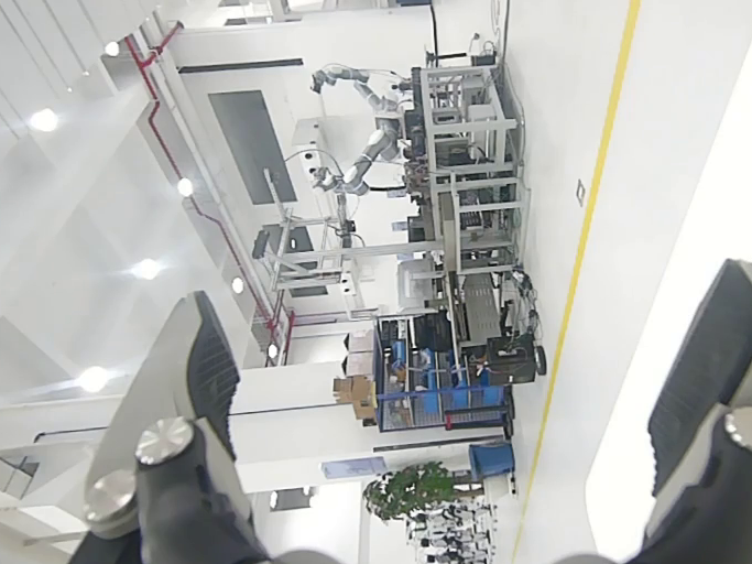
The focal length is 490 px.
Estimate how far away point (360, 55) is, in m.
6.11
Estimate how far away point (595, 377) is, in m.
2.81
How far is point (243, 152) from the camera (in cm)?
663.2
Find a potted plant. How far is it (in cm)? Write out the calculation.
Pixel: (412, 489)
Endpoints: (365, 505), (456, 475)
Apparent size = sqrt((456 - 365)^2 + (505 - 475)^2) = 96 px
True size ≈ 113.8 cm
Depth = focal length * true size / apparent size = 490 * 113.8 / 96 = 580.9 cm
